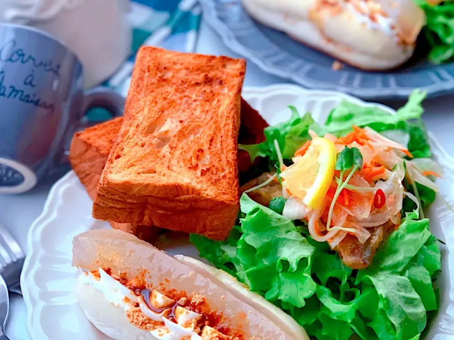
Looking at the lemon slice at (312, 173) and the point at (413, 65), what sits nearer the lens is the lemon slice at (312, 173).
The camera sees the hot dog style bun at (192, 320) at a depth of 0.53 metres.
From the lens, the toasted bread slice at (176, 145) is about 0.59 metres away.
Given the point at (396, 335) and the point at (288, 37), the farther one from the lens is the point at (288, 37).
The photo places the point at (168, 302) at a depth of 0.54 metres.
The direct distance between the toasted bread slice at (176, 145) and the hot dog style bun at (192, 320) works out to 0.11 metres.
